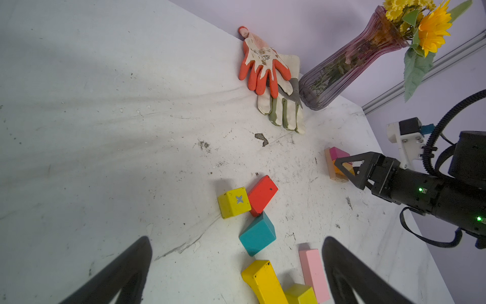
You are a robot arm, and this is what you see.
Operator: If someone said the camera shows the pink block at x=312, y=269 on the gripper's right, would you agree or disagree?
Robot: agree
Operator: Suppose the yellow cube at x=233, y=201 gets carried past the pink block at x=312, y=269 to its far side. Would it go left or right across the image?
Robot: right
